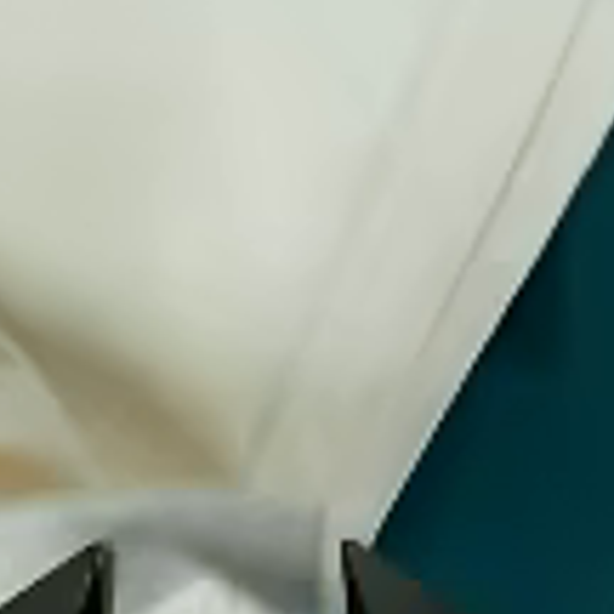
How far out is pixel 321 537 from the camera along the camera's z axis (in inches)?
9.05

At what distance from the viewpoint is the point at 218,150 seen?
0.207 metres

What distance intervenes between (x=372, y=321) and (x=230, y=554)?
0.161ft

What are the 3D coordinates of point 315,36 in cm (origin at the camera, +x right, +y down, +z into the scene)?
(0.1, -4.2, 20.5)

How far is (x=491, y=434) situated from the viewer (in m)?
0.227

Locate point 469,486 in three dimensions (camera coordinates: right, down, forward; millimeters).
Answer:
(28, 31, 229)

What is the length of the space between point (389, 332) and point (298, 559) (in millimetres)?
46

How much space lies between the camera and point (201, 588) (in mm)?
228

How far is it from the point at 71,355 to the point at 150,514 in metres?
0.033

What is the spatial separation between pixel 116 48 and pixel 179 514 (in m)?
0.079

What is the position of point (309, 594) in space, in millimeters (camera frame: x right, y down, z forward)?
(1, 51, 232)

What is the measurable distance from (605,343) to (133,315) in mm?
80

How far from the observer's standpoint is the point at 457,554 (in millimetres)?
232

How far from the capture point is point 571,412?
230 mm

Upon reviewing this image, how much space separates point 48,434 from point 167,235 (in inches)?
1.50

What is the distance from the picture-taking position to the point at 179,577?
0.743 ft

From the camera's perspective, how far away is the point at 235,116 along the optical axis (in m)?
0.206

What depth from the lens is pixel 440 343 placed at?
21.7 cm
